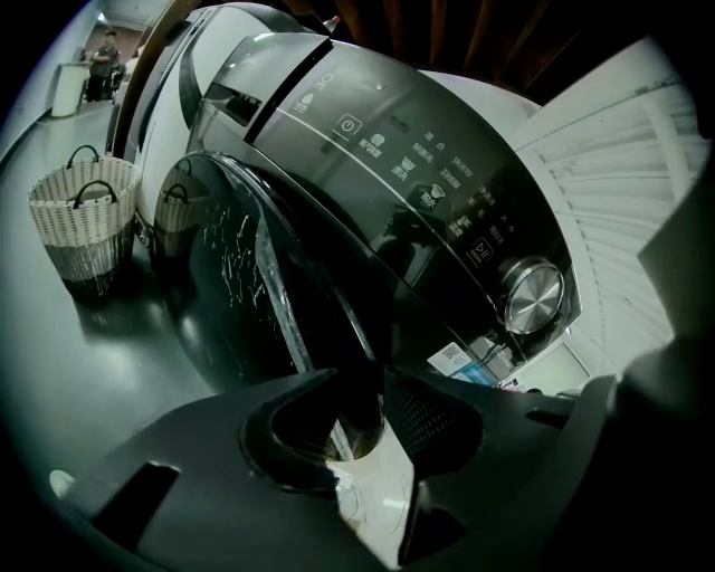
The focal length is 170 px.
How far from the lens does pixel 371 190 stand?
0.367 ft

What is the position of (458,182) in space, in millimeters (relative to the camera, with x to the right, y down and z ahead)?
(69, -71, 96)

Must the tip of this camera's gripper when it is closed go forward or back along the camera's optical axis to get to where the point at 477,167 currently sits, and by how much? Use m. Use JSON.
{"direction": "back", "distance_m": 0.021}

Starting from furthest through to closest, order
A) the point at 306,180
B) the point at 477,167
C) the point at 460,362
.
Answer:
the point at 460,362, the point at 306,180, the point at 477,167

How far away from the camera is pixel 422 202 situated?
0.351 ft

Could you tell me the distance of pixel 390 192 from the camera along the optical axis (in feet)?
0.359

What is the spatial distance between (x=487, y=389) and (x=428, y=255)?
9.4cm

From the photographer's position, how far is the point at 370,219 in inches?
4.73

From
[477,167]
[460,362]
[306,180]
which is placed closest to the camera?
[477,167]

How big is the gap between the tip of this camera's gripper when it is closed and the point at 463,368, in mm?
115

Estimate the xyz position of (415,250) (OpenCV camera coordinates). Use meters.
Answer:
(0.042, -0.026, 0.121)

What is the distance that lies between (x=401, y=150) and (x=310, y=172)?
0.071 meters

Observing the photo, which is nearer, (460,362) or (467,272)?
(467,272)

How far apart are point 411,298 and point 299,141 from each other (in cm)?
16.1

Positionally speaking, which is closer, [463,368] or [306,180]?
[306,180]

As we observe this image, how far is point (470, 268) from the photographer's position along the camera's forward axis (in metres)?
0.115

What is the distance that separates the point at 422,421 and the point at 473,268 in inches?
4.30

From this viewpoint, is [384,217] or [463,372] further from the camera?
[463,372]

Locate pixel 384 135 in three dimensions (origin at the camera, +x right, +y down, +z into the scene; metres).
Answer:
(0.018, -0.106, 0.095)

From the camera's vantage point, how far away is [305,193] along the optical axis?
0.125 meters

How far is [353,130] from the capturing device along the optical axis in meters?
0.098

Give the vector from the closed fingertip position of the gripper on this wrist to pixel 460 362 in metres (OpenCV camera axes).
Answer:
(0.096, 0.026, 0.039)

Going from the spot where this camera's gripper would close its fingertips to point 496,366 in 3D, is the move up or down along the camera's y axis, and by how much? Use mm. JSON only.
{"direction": "down", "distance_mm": 37}

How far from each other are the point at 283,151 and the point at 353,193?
7.7cm

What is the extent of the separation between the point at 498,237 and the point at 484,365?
0.440 ft

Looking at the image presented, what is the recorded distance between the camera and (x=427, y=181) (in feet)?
0.330

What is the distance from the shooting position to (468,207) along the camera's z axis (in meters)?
0.100
